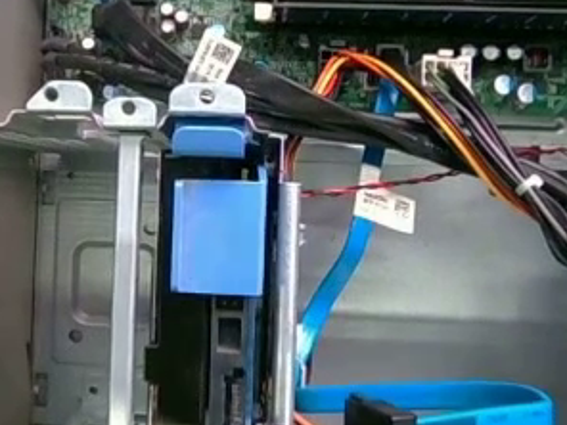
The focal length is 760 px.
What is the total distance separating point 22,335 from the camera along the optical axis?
11.83 inches

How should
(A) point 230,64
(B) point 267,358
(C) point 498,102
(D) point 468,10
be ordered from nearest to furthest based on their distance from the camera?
(B) point 267,358
(A) point 230,64
(D) point 468,10
(C) point 498,102

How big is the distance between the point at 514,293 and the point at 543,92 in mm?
86

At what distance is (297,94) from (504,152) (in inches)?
2.90

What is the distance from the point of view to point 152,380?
0.583 ft

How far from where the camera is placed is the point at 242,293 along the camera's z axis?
0.572 ft

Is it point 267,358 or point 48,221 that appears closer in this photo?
point 267,358

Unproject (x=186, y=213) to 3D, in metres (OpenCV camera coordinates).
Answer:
(-0.022, 0.000, 0.173)

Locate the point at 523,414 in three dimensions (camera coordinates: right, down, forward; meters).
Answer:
(0.048, 0.041, 0.162)

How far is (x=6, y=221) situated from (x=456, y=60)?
0.590ft

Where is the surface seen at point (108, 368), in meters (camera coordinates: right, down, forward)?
(-0.076, 0.068, 0.325)

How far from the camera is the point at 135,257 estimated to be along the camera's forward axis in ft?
0.576

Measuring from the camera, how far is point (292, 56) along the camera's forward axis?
0.311 metres

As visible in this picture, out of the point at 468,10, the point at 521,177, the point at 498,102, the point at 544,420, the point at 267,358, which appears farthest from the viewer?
the point at 498,102

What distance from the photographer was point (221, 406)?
0.589ft

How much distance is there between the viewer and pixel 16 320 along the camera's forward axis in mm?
291

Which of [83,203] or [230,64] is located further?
[83,203]

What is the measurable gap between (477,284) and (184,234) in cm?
19.7

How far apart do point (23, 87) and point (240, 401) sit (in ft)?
0.526

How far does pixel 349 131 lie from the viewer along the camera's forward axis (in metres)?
0.258

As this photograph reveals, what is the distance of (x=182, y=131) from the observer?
0.550 feet

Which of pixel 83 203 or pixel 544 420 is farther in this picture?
pixel 83 203

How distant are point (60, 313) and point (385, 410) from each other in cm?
21.0
